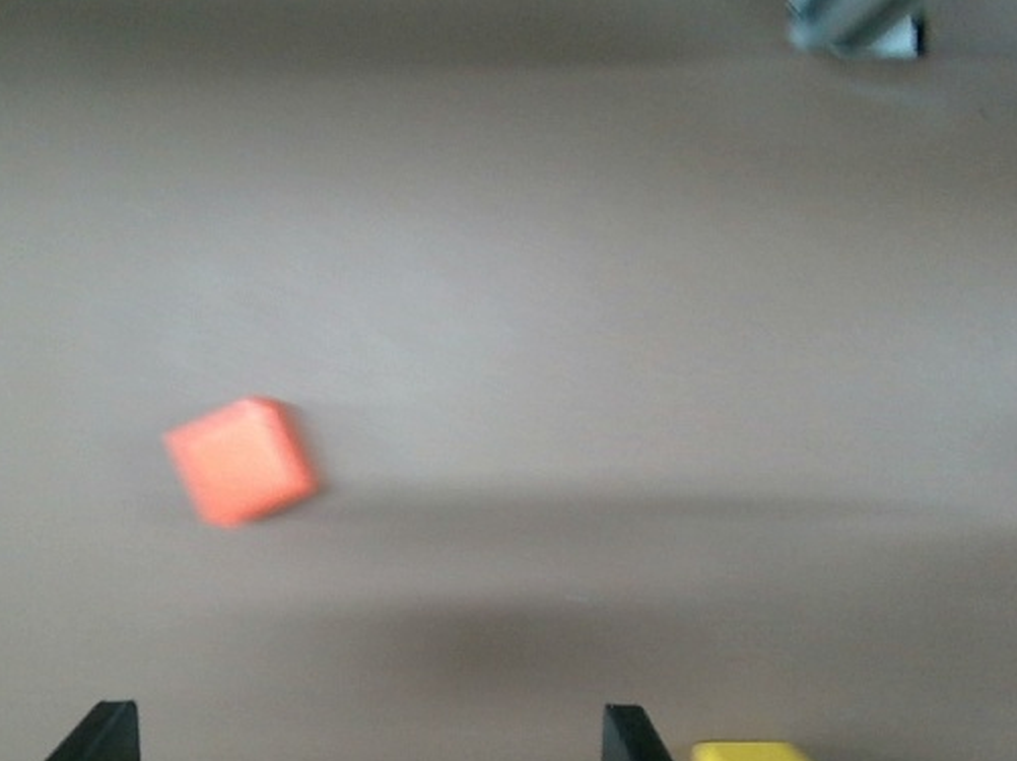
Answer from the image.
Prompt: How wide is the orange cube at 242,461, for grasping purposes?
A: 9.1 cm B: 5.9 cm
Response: B

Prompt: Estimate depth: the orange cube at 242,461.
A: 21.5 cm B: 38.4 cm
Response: B

